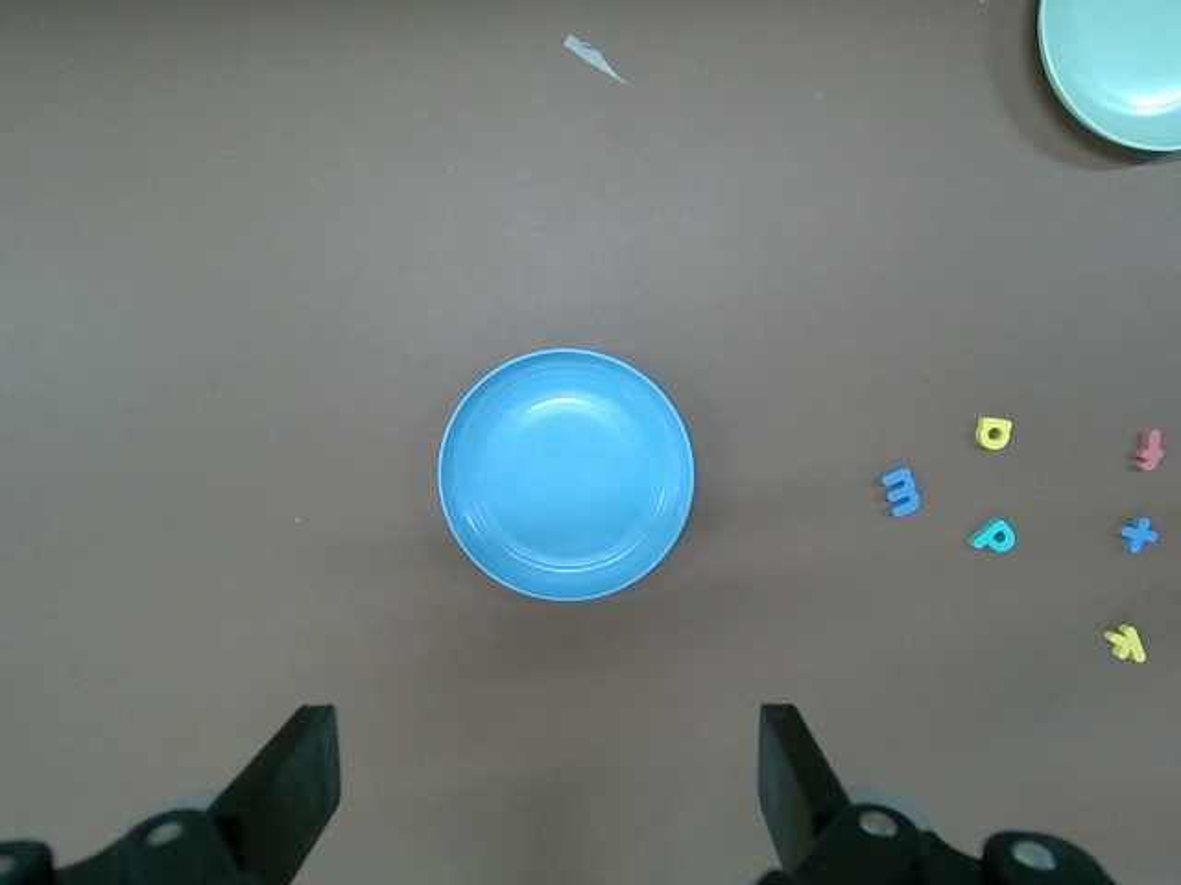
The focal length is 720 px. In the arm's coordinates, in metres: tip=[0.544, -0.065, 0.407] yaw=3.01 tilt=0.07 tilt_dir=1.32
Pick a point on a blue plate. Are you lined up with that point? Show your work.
Blue plate: pixel (567, 472)
Going straight down, the gripper lands at: (587, 449)
Gap right in the image: about -0.017 m
Gap up in the image: about -0.018 m
Image right, in the arm's axes = (cos(yaw), sin(yaw)) = (cos(3.01), sin(3.01)) = (-0.991, 0.131)
Image up, in the arm's axes = (-sin(yaw), cos(yaw)) = (-0.131, -0.991)
Move = gap right * image right + gap up * image up = -0.017 * (-0.991, 0.131) + (-0.018) * (-0.131, -0.991) = (0.019, 0.016) m
Goal = tip + move = (0.544, -0.065) + (0.019, 0.016) = (0.563, -0.049) m
Length of the move = sqrt(0.019^2 + 0.016^2) = 0.025 m
Lined up (within 0.02 m)? 0.025 >= 0.02, so no
